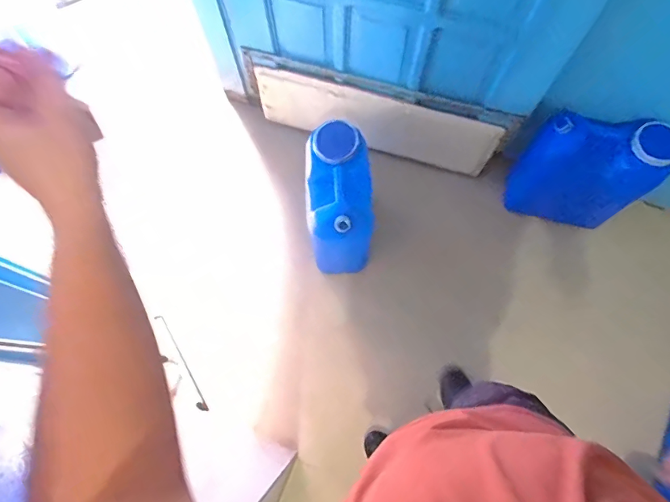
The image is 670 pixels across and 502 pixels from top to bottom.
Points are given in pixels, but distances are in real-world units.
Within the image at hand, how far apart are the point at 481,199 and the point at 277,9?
909 millimetres

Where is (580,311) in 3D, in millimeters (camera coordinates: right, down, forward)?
(921, 226, 1629)

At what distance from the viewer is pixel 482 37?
1068 mm

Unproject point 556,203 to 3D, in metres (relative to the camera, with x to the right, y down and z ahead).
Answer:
(0.715, -0.154, 1.401)

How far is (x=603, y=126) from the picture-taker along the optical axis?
1156mm

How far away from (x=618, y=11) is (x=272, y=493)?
156.4 centimetres

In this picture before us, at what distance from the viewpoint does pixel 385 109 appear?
137.2 centimetres

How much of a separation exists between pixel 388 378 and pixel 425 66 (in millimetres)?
947

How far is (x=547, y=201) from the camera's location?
1.411 meters

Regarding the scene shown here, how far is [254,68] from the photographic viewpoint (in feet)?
4.532

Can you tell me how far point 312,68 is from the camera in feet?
4.254

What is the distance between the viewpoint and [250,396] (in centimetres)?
135.2

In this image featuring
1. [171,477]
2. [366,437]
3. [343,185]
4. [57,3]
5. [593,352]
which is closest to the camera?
[171,477]

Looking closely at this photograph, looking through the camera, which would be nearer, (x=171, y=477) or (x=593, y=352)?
(x=171, y=477)

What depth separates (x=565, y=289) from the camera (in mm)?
1609

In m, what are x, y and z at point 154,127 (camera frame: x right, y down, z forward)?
(-0.771, -0.529, 1.851)

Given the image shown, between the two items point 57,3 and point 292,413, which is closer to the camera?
point 292,413

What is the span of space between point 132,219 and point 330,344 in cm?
93.6

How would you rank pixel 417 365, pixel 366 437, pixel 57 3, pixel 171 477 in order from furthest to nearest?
1. pixel 57 3
2. pixel 417 365
3. pixel 366 437
4. pixel 171 477

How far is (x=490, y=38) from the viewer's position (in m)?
1.069

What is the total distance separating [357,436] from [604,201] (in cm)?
104.5

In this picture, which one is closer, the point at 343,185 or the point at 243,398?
the point at 343,185

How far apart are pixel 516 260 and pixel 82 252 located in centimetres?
157.7
